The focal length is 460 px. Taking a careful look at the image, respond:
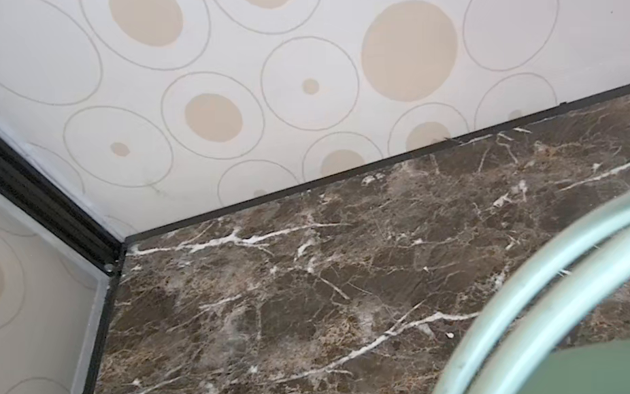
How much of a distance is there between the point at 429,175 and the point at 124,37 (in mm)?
319

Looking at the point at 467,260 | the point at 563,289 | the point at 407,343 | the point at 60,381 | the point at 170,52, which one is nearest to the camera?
the point at 563,289

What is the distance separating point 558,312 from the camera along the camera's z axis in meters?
0.059

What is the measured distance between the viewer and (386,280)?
0.445 meters

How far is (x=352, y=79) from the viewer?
51.9cm

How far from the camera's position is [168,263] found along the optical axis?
1.882ft

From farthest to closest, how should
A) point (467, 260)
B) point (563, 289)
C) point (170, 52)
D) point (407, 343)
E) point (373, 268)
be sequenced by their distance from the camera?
point (170, 52) > point (373, 268) > point (467, 260) > point (407, 343) > point (563, 289)

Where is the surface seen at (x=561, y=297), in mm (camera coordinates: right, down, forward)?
(36, 14, 60)

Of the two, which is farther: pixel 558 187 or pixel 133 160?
pixel 133 160

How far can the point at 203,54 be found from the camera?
0.502 metres

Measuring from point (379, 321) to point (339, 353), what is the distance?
4.6cm

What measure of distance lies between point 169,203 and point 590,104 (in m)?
0.523

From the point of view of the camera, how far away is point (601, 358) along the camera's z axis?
7.4 cm

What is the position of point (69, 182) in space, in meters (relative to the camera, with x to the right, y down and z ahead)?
(-0.272, -0.009, 0.605)

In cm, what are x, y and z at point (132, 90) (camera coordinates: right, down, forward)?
(-17.5, -9.6, 52.7)

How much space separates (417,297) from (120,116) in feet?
1.176

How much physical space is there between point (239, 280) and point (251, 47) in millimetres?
224

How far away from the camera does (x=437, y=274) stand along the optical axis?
0.426m

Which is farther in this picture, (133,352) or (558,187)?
(133,352)

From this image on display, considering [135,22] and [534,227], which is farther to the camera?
[135,22]

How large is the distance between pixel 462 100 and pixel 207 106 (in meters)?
0.284

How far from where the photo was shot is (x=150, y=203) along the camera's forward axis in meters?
0.628

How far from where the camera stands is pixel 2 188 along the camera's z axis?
56.0 centimetres
